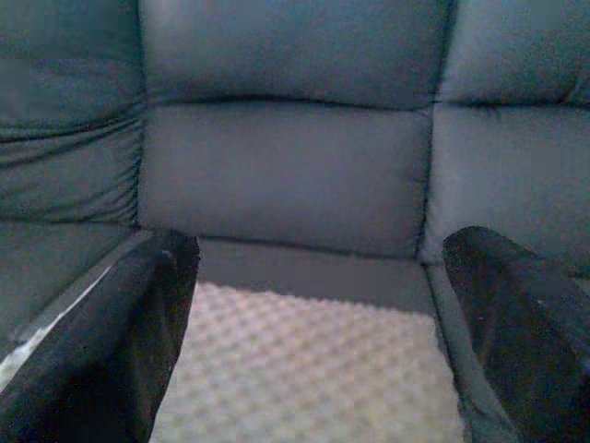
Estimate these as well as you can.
Query: How far away does the surface at (x=481, y=20) sit from the point where this was shot, in meters?
Result: 0.572 m.
Query: How far away does the surface at (x=459, y=409) sit from the point where this was shot, in meters?
Result: 0.395 m.
Query: How far away does the surface at (x=106, y=34) sit from the point where this was shot, in meters?
Result: 0.652 m.
Query: How far away does the surface at (x=419, y=333) sit from the point where this was shot, in meters?
Result: 0.445 m.
Query: How far away does the surface at (x=218, y=36) sit from the point where this was shot, in meters?
Result: 0.626 m.
Query: How far away does the surface at (x=76, y=175) sit from the point where this was shot, in meters?
Result: 0.702 m.
Query: The surface at (x=401, y=126) — depth, in meters?
Result: 0.651 m.
